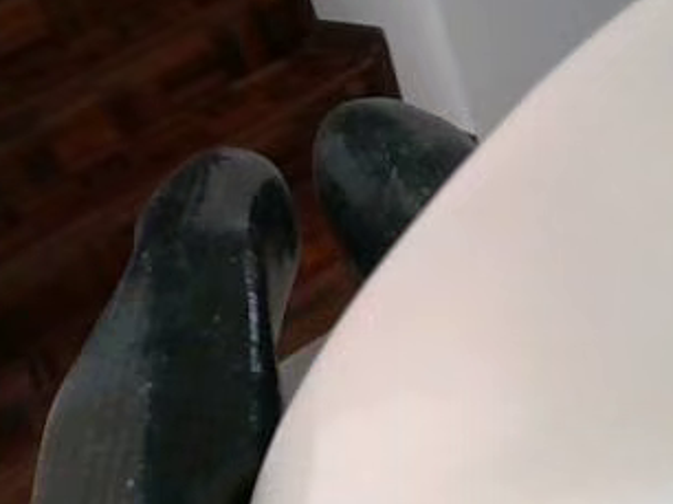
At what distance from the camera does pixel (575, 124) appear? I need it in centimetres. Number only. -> 9.4
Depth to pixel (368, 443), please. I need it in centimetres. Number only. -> 8.5
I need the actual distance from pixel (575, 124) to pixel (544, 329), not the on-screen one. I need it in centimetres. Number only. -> 2.6
